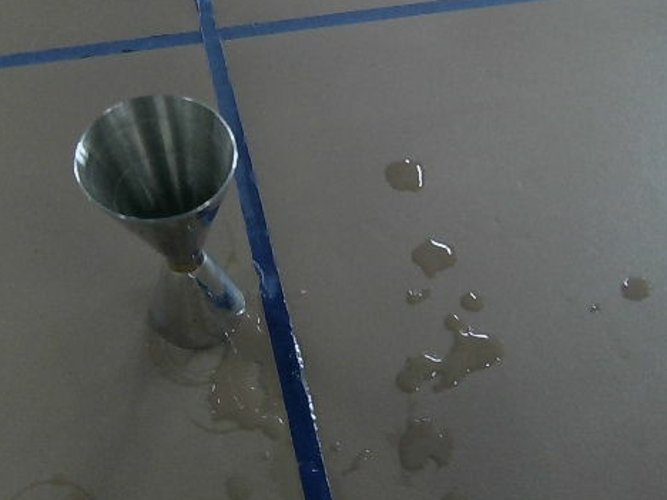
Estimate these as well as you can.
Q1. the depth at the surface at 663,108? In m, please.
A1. 0.381

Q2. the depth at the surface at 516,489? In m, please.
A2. 0.272

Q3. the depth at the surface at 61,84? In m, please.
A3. 0.360

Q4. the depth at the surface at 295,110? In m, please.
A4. 0.362

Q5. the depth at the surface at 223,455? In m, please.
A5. 0.270

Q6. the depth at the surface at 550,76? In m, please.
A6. 0.388

